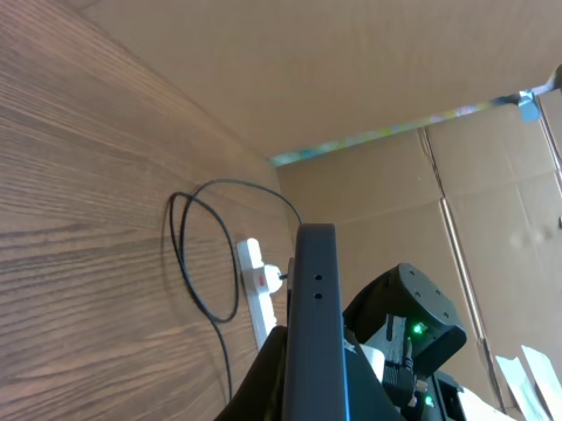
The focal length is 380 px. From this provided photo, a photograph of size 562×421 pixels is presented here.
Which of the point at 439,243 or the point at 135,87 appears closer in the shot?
the point at 135,87

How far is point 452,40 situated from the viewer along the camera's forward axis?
650 millimetres

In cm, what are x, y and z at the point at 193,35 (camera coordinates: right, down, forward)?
(-11.9, -24.1, 53.7)

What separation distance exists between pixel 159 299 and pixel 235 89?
401 millimetres

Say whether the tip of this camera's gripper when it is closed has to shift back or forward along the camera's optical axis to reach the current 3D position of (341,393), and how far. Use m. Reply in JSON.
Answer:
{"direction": "back", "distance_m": 0.029}

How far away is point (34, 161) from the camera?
0.35 meters

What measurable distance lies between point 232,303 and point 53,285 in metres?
0.34

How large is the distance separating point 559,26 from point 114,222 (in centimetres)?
81.9

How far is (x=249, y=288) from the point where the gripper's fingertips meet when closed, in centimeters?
61.5

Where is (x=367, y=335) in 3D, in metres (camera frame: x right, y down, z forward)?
(0.060, 0.087, 0.261)

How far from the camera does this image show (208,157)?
703 mm

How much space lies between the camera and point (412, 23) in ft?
1.93

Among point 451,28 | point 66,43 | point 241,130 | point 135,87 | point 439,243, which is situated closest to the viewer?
point 66,43

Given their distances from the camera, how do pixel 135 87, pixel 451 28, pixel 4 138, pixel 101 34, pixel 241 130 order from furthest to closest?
pixel 241 130, pixel 451 28, pixel 135 87, pixel 101 34, pixel 4 138

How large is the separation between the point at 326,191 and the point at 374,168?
0.15 metres

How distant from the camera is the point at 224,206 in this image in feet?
2.33

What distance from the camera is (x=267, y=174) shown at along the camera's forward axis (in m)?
1.03

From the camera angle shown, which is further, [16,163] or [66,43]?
[66,43]

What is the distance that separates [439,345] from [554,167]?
0.91m

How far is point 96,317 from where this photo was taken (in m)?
0.37

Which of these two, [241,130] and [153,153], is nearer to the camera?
[153,153]

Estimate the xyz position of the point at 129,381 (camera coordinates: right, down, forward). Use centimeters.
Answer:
(-14.6, 16.6, 38.2)

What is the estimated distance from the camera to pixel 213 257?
2.022ft

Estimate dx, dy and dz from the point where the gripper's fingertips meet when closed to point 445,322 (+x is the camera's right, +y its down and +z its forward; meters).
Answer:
(0.102, 0.042, 0.151)

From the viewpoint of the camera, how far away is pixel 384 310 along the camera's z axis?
0.841ft

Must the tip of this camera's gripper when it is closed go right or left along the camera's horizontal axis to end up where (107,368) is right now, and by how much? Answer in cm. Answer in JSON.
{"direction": "left", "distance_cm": 16.6}

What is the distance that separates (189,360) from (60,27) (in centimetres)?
40.3
